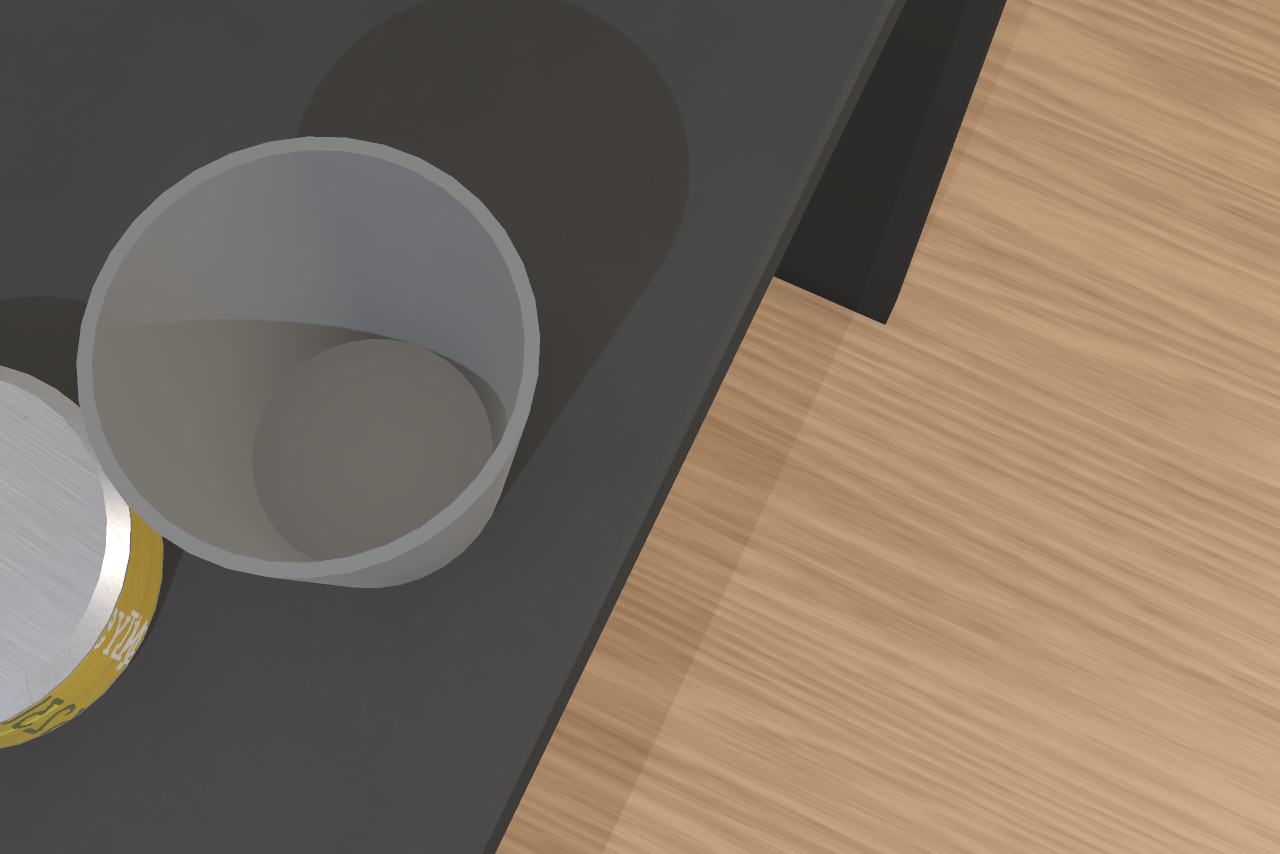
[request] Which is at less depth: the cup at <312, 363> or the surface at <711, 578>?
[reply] The cup at <312, 363>.
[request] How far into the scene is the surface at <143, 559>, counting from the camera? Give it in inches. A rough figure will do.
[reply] 16 in.
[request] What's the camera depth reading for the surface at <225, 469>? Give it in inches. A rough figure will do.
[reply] 16 in.
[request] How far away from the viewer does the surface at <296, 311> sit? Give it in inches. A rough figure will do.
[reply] 16 in.
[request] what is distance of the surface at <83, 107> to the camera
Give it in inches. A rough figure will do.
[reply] 18 in.
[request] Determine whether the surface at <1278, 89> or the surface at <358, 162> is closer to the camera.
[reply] The surface at <358, 162>.
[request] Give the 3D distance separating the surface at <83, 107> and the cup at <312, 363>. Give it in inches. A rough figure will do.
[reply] 4 in.
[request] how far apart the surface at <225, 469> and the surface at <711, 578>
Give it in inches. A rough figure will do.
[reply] 33 in.
